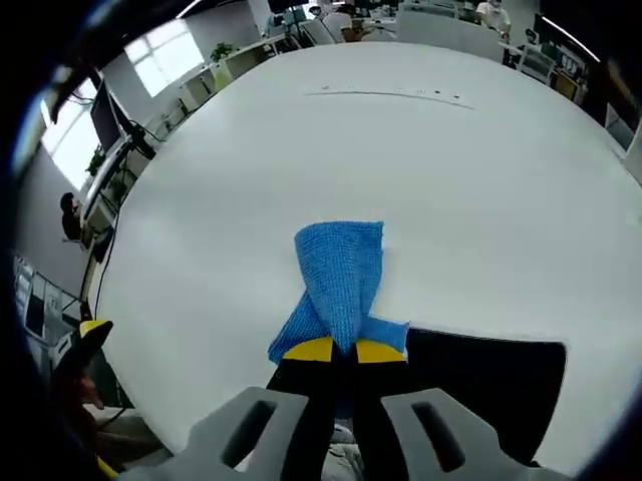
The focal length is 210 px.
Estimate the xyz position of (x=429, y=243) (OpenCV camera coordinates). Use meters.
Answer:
(0.076, -0.001, 0.152)

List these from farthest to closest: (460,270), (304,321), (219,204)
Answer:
(219,204) → (460,270) → (304,321)

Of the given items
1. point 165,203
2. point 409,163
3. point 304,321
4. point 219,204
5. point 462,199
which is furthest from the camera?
point 165,203

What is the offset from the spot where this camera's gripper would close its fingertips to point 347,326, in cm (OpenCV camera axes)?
(-0.4, -1.5, -3.0)

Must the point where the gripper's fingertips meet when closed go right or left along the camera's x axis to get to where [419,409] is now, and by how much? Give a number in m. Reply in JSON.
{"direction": "right", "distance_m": 0.018}

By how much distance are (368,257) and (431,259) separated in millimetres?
59

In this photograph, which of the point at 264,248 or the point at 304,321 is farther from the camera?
the point at 264,248

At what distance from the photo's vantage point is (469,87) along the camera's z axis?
0.258 m

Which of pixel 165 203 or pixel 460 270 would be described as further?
pixel 165 203

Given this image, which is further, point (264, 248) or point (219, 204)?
point (219, 204)

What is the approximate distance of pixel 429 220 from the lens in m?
0.160

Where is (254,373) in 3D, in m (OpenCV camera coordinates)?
(-0.059, 0.099, 0.131)

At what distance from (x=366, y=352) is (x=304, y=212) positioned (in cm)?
13.2

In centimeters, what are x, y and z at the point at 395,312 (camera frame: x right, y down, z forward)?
(4.4, 4.7, 13.5)

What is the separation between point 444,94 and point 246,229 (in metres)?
0.365

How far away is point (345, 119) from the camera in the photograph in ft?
0.793

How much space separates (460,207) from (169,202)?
371mm

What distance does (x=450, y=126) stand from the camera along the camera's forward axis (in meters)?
0.210

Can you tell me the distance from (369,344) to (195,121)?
2.150 feet

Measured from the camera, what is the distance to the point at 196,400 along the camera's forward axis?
0.403ft

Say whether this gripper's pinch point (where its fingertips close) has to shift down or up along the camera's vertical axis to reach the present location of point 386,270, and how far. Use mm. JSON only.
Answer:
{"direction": "up", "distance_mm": 36}

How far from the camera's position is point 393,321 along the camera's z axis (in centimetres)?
13.3

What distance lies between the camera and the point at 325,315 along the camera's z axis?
102mm

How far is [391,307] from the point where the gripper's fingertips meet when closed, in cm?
3.4

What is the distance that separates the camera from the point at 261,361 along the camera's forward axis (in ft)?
0.443

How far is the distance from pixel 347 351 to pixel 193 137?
1.624 feet

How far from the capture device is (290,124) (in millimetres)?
260
